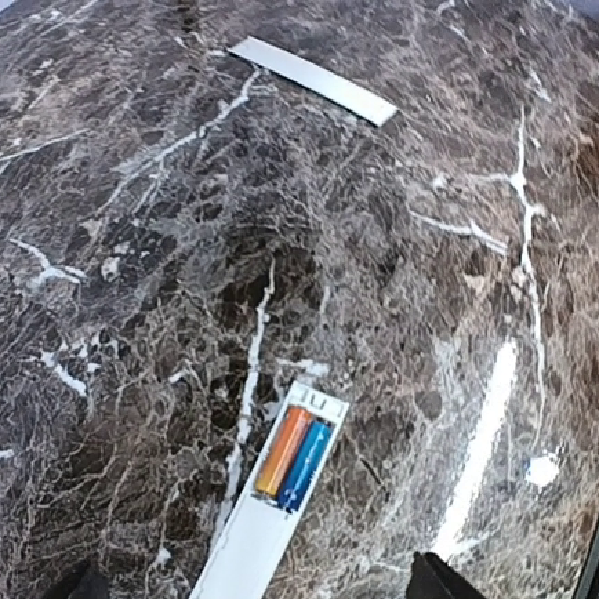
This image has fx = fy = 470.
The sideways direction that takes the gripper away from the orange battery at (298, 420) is left.
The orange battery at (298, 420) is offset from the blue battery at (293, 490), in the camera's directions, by 0.3cm right, 3.1cm up and 1.2cm forward.
